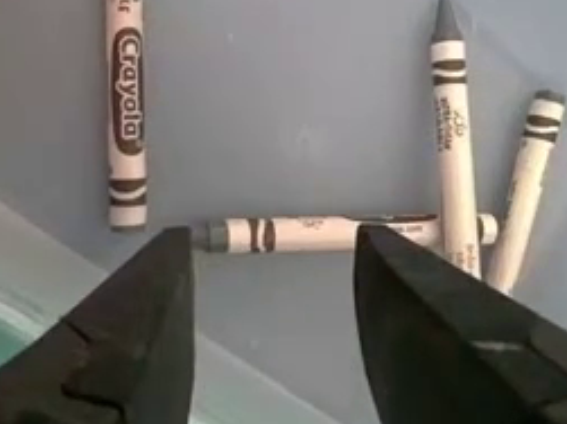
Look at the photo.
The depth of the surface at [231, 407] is 18 centimetres.
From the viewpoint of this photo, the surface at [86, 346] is 7 centimetres away.
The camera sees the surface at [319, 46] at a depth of 19 centimetres.
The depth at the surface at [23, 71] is 16 centimetres.
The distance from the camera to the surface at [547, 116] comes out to 21 centimetres.
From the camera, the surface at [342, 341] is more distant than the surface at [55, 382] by 14 centimetres.
